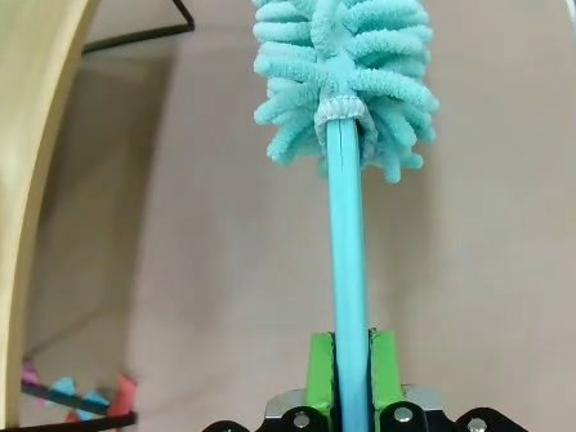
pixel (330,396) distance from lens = 0.116 meters
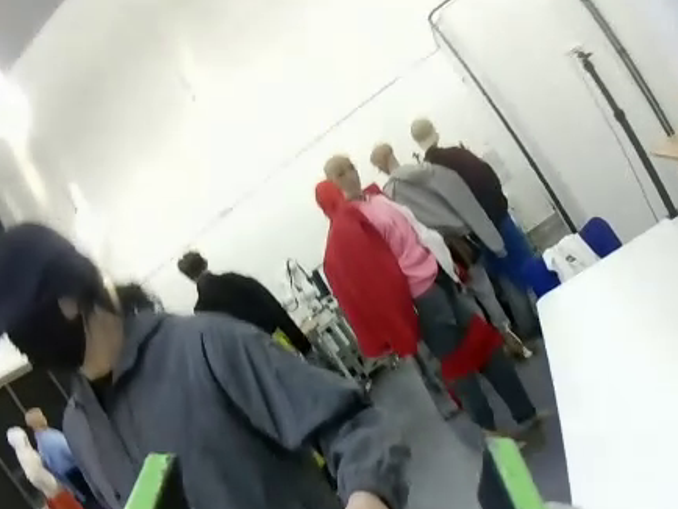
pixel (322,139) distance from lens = 5.071 meters
